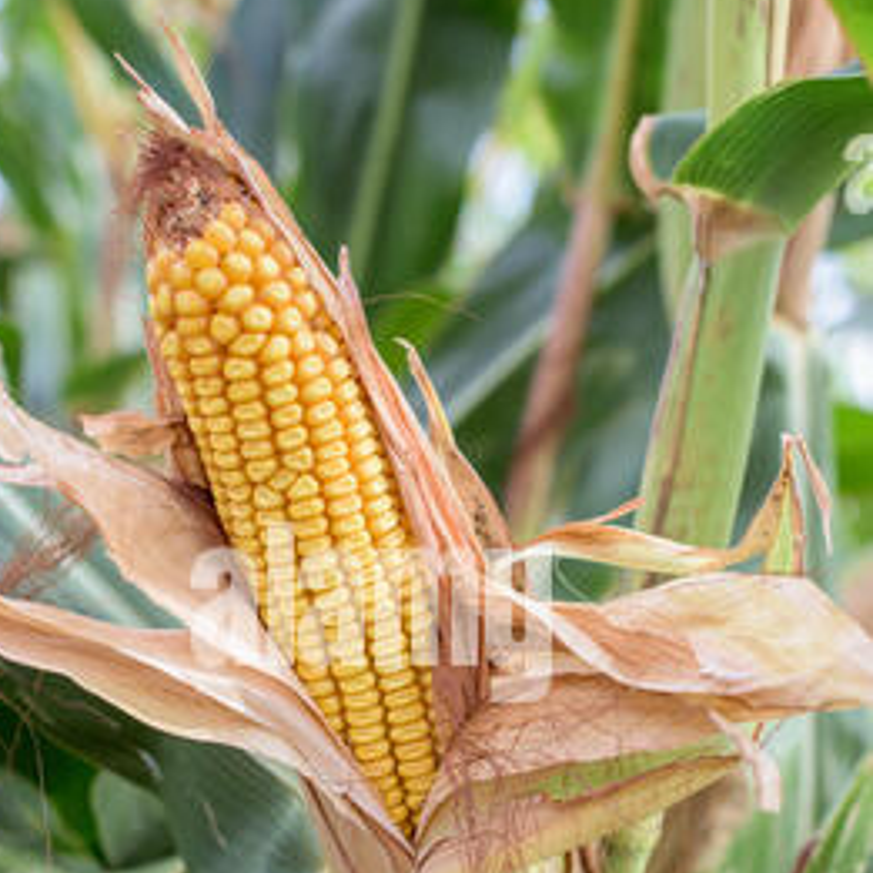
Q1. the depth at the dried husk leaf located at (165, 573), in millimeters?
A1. 509 mm

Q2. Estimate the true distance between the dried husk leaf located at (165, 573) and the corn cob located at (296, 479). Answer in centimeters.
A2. 4.6 cm

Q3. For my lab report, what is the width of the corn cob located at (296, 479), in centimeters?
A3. 4.0 cm

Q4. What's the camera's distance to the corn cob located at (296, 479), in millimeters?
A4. 482 mm

